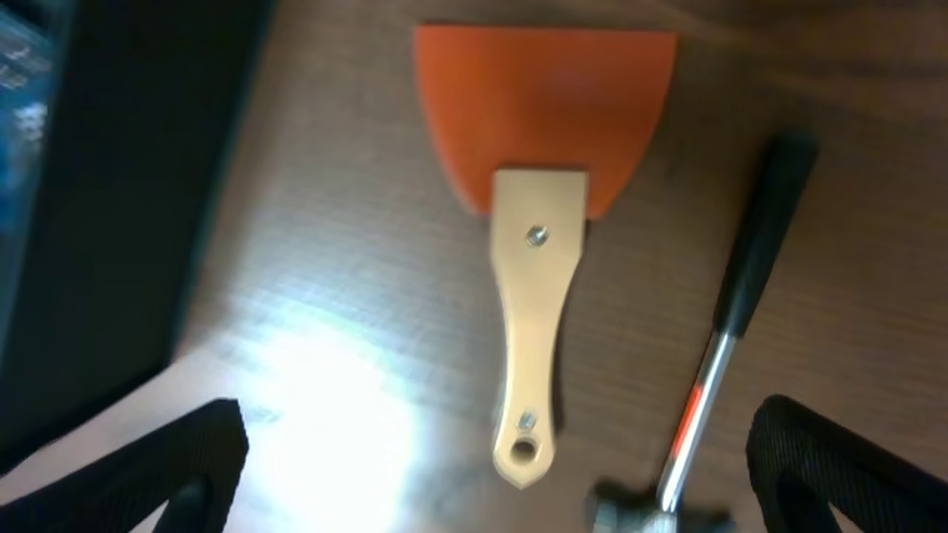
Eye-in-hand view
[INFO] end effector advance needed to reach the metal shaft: 9 cm
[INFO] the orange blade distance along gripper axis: 12 cm
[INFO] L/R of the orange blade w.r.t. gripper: Right
